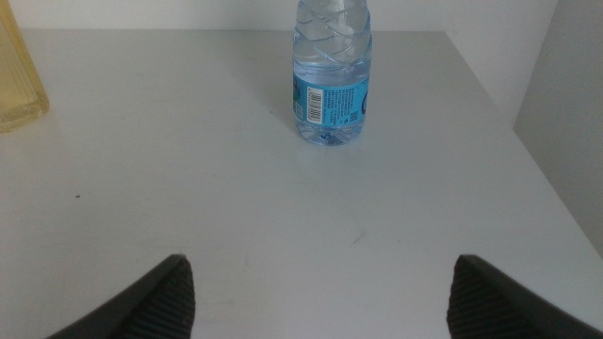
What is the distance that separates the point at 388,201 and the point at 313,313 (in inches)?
4.30

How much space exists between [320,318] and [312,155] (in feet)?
0.506

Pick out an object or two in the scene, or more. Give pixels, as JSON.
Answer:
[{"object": "water bottle", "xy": [329, 85]}]

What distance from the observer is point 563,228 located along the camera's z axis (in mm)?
288

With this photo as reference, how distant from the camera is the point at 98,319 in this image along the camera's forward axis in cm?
8.2

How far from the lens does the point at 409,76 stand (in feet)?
1.563

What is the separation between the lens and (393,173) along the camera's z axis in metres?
0.339

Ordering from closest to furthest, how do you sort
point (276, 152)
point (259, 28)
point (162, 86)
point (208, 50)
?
1. point (276, 152)
2. point (162, 86)
3. point (208, 50)
4. point (259, 28)

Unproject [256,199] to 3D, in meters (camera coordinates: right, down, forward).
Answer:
(-0.033, 0.023, 0.317)

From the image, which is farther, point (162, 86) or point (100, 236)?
point (162, 86)

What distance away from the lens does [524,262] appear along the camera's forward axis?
0.266m

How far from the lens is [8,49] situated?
0.378 meters

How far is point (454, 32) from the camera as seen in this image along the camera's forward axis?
1.929 feet

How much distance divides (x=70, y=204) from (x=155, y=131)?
10.5cm

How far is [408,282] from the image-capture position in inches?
10.05

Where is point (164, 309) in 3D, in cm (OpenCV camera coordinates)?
(-3.1, 3.2, 9.6)

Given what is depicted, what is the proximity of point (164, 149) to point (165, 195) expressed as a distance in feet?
0.206

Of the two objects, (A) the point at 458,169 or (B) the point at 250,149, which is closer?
(A) the point at 458,169
